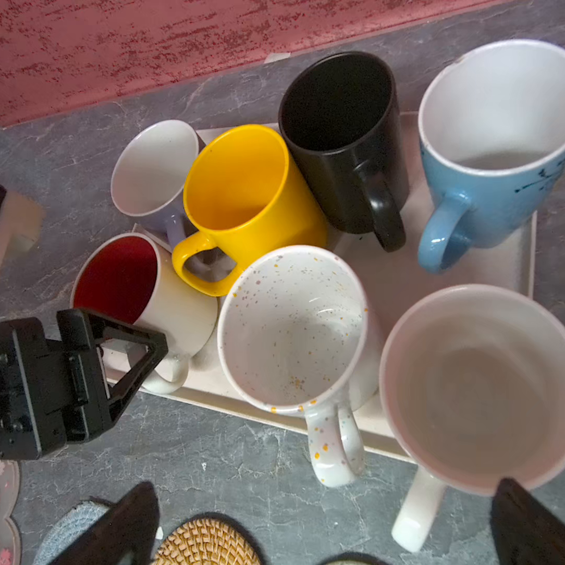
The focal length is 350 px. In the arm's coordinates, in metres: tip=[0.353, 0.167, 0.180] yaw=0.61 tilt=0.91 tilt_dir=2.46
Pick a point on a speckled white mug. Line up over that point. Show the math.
Speckled white mug: pixel (299, 335)
Where the gripper would land: (398, 476)
Offset right in the image ~ -0.067 m
Offset up in the image ~ 0.097 m
Image right, in the arm's axes = (cos(yaw), sin(yaw)) = (cos(0.61), sin(0.61)) = (0.820, 0.573)
Image up, in the arm's axes = (-sin(yaw), cos(yaw)) = (-0.573, 0.820)
Move = offset right * image right + offset up * image up = -0.067 * (0.820, 0.573) + 0.097 * (-0.573, 0.820) = (-0.111, 0.041) m
New position = tip + move = (0.353, 0.167) + (-0.111, 0.041) = (0.242, 0.208) m
Length of the move = sqrt((-0.111)**2 + 0.041**2) = 0.118 m
Lined up before moving (within 0.02 m)? 0.118 >= 0.02, so no
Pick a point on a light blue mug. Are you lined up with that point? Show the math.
Light blue mug: pixel (508, 102)
Where the gripper would land: (398, 476)
Offset right in the image ~ 0.095 m
Offset up in the image ~ 0.197 m
Image right, in the arm's axes = (cos(yaw), sin(yaw)) = (cos(0.61), sin(0.61)) = (0.820, 0.573)
Image up, in the arm's axes = (-sin(yaw), cos(yaw)) = (-0.573, 0.820)
Move = offset right * image right + offset up * image up = 0.095 * (0.820, 0.573) + 0.197 * (-0.573, 0.820) = (-0.035, 0.216) m
New position = tip + move = (0.353, 0.167) + (-0.035, 0.216) = (0.318, 0.383) m
Length of the move = sqrt((-0.035)**2 + 0.216**2) = 0.219 m
Lined up (within 0.02 m)? 0.219 >= 0.02, so no
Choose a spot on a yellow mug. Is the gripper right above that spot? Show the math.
Yellow mug: pixel (237, 168)
Where the gripper would land: (398, 476)
Offset right in the image ~ -0.093 m
Offset up in the image ~ 0.206 m
Image right, in the arm's axes = (cos(yaw), sin(yaw)) = (cos(0.61), sin(0.61)) = (0.820, 0.573)
Image up, in the arm's axes = (-sin(yaw), cos(yaw)) = (-0.573, 0.820)
Move = offset right * image right + offset up * image up = -0.093 * (0.820, 0.573) + 0.206 * (-0.573, 0.820) = (-0.194, 0.116) m
New position = tip + move = (0.353, 0.167) + (-0.194, 0.116) = (0.159, 0.283) m
Length of the move = sqrt((-0.194)**2 + 0.116**2) = 0.226 m
Lined up (within 0.02 m)? 0.226 >= 0.02, so no
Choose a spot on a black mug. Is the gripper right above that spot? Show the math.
Black mug: pixel (338, 118)
Where the gripper would land: (398, 476)
Offset right in the image ~ -0.014 m
Offset up in the image ~ 0.239 m
Image right, in the arm's axes = (cos(yaw), sin(yaw)) = (cos(0.61), sin(0.61)) = (0.820, 0.573)
Image up, in the arm's axes = (-sin(yaw), cos(yaw)) = (-0.573, 0.820)
Move = offset right * image right + offset up * image up = -0.014 * (0.820, 0.573) + 0.239 * (-0.573, 0.820) = (-0.148, 0.188) m
New position = tip + move = (0.353, 0.167) + (-0.148, 0.188) = (0.205, 0.355) m
Length of the move = sqrt((-0.148)**2 + 0.188**2) = 0.239 m
Lined up (within 0.02 m)? 0.239 >= 0.02, so no
